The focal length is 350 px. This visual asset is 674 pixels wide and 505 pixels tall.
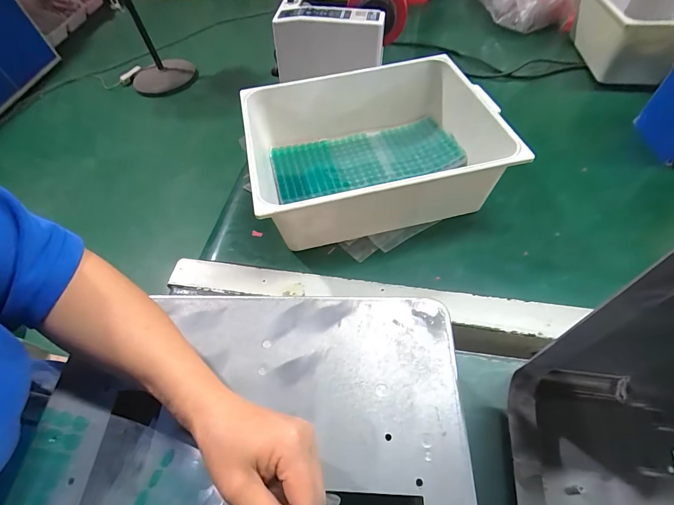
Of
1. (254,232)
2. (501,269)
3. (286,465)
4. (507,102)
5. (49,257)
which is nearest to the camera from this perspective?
(286,465)

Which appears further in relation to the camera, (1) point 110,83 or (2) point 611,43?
(1) point 110,83

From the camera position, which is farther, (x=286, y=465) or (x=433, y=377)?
(x=433, y=377)

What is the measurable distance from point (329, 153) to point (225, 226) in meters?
0.222

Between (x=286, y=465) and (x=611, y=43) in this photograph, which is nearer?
(x=286, y=465)

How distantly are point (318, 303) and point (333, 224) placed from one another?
0.541 ft

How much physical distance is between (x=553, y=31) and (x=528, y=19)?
3.47 inches

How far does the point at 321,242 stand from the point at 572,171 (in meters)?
0.431

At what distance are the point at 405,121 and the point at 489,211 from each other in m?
0.238

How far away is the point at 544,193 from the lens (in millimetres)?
560

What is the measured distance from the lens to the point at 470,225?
532mm

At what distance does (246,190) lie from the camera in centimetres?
61.1

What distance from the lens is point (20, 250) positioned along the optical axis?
243 mm

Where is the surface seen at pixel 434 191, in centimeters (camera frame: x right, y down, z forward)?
(12.6, -7.9, 45.2)

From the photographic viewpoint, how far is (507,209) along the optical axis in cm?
54.6

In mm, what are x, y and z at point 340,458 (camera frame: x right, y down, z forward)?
(3, 154, 263)

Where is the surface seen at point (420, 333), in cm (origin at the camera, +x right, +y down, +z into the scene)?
(7.4, 7.2, 31.0)

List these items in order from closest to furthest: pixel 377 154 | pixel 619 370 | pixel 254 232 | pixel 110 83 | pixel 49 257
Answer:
pixel 49 257 < pixel 619 370 < pixel 254 232 < pixel 377 154 < pixel 110 83

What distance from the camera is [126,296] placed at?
27.4 centimetres

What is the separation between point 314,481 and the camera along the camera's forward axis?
208 millimetres

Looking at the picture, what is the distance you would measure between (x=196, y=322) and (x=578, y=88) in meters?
0.885

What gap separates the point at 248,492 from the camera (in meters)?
0.198

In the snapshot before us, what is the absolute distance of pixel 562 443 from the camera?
1.230 feet
